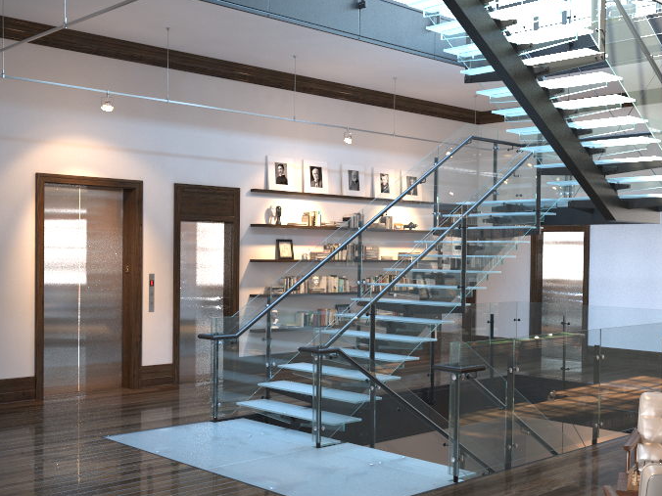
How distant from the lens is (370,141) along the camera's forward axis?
14201 millimetres

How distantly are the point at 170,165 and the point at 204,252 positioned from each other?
4.47ft

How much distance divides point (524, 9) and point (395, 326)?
3271 mm

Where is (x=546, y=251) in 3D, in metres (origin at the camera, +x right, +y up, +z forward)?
(3.79, -0.07, 15.46)

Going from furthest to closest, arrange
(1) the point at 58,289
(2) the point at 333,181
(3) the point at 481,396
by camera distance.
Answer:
(2) the point at 333,181
(1) the point at 58,289
(3) the point at 481,396

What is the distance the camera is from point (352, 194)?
45.3 feet

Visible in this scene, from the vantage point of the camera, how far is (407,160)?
14862mm

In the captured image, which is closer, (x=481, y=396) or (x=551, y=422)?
(x=481, y=396)

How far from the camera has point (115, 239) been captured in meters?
11.2

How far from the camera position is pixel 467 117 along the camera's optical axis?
16.0m

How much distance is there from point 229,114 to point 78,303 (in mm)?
3385

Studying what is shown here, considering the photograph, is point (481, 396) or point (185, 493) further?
point (481, 396)

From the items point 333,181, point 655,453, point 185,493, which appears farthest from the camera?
point 333,181

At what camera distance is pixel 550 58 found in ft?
28.4

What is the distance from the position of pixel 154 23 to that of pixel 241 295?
408 cm

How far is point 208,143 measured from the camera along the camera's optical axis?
11.9 m

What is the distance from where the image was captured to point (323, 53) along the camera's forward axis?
11.4 meters

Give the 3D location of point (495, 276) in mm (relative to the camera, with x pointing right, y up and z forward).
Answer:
(2989, -522, 15981)

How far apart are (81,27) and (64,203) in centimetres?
213

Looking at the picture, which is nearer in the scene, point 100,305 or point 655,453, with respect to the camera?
point 655,453

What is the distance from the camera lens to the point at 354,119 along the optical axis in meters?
13.9

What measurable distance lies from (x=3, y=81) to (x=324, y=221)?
17.6 feet

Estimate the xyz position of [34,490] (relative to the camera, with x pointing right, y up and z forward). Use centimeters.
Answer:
(-220, -180, 631)
